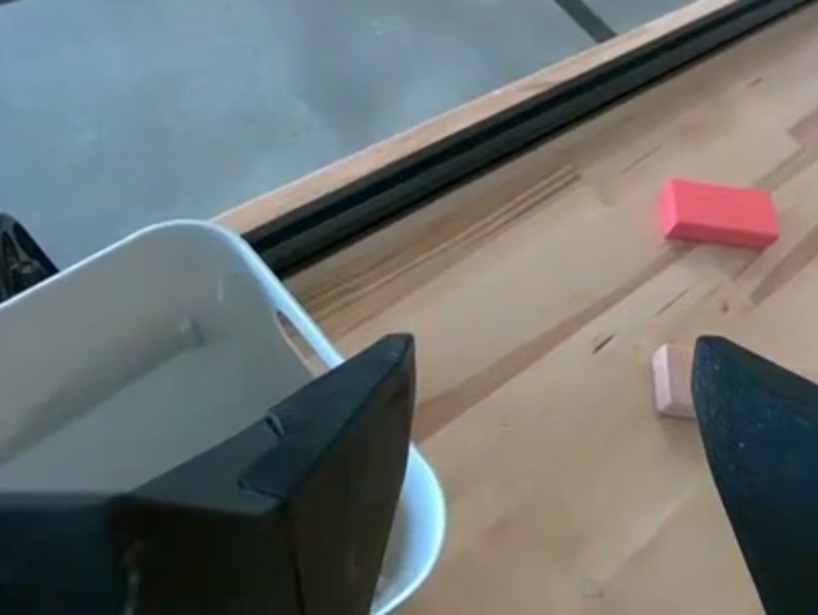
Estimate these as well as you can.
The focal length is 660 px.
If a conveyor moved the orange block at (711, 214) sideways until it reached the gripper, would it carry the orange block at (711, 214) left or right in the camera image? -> left
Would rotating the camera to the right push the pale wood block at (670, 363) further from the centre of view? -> no
